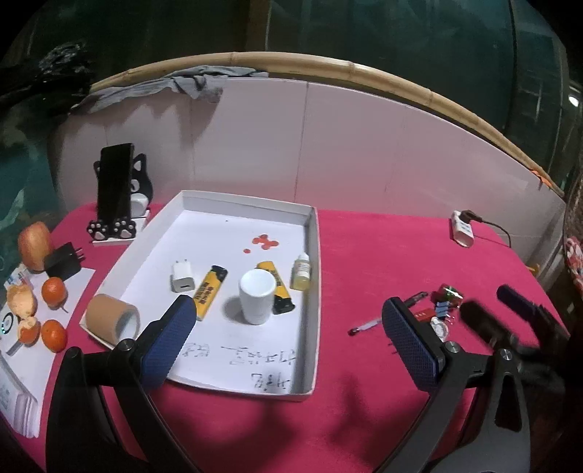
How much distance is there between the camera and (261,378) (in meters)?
0.186

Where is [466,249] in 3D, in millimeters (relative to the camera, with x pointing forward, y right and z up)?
(393, 407, -25)

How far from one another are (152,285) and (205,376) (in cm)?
14.3

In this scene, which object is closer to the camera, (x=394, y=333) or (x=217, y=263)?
(x=394, y=333)

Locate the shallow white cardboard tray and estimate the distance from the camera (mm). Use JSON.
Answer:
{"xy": [313, 276], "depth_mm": 273}

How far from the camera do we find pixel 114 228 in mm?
280

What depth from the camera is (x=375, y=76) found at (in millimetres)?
324

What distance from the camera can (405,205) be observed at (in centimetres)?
46.5

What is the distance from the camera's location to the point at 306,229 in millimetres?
389

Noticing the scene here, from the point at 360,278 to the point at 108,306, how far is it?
1.050 ft

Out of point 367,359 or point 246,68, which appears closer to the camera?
point 367,359

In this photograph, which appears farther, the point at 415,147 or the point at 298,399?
the point at 415,147

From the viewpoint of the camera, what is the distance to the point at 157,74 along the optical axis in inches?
10.60

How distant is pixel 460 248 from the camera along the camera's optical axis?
0.392 m

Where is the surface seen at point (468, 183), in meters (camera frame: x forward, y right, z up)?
(0.445, 0.479, 0.144)

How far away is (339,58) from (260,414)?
2.291 feet

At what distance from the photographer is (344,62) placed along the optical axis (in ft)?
1.011

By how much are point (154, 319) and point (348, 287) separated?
0.251 m
